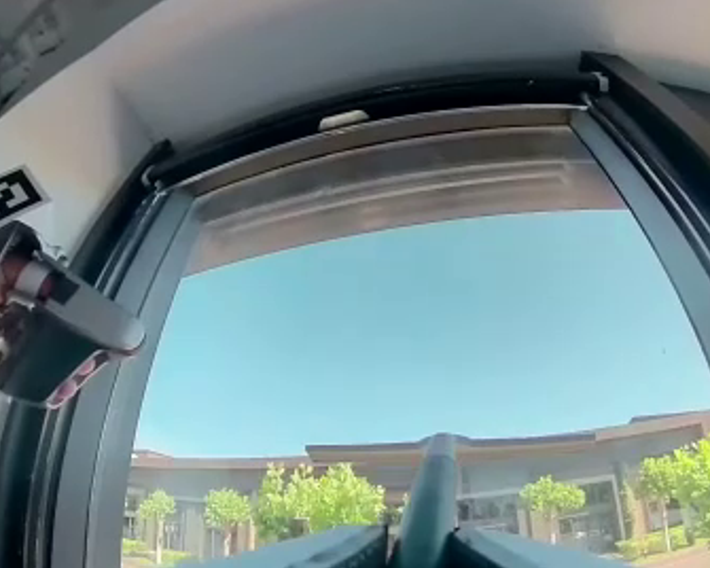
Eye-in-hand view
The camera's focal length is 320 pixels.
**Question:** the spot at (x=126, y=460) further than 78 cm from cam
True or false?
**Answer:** False

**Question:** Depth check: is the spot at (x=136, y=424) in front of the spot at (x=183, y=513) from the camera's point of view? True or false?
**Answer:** False

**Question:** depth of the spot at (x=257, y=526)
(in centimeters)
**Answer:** 28.5

